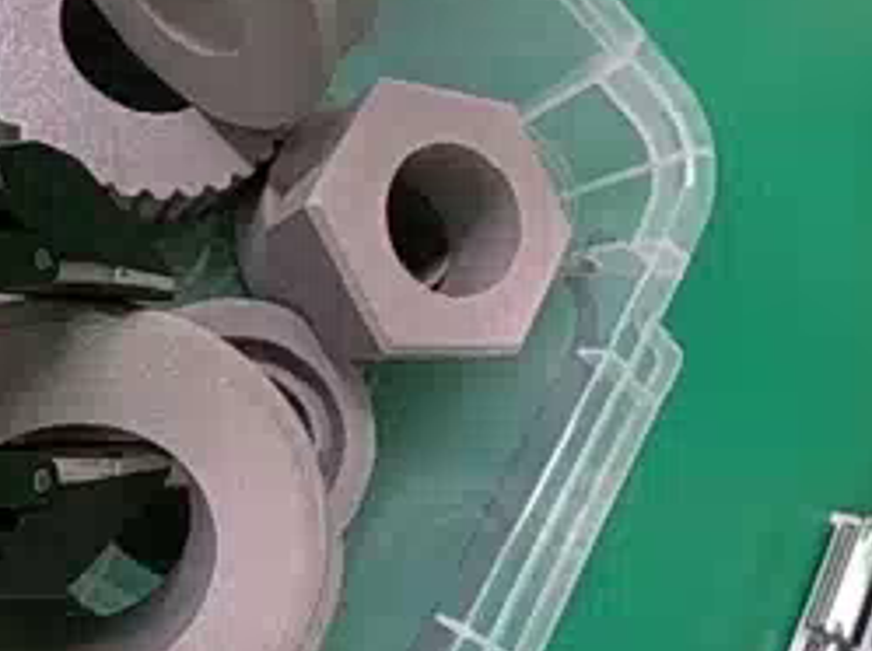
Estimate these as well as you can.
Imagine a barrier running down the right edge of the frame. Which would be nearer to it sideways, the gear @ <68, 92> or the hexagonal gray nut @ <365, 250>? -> the hexagonal gray nut
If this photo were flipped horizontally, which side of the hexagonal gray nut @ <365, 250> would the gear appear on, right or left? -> right
